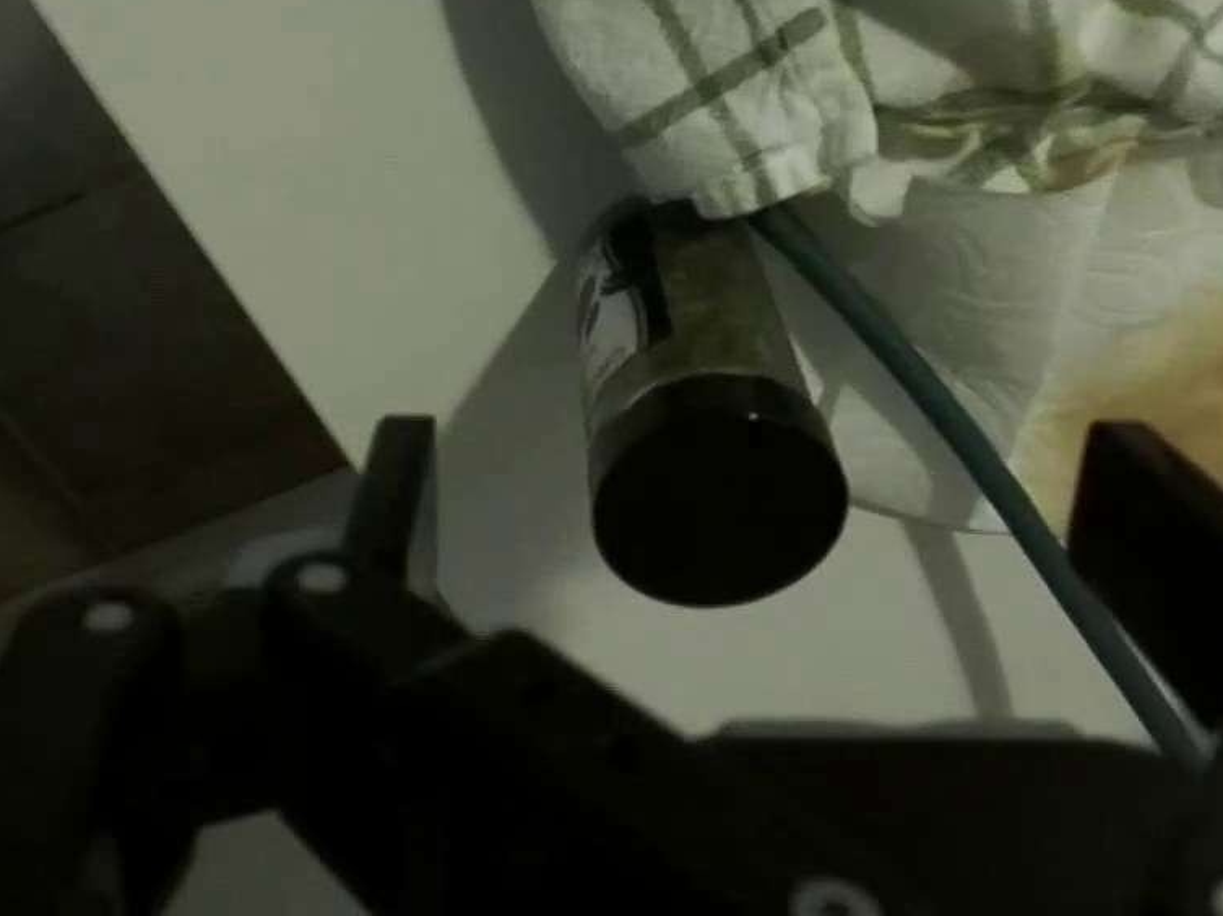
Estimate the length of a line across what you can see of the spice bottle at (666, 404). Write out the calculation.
True size ≈ 4.4 cm
Endpoints: (583, 410), (810, 396)
Apparent size = √((810 - 583)² + (410 - 396)²) = 227 px
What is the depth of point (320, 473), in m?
1.208
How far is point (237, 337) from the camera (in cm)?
112.2
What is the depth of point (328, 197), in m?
0.277
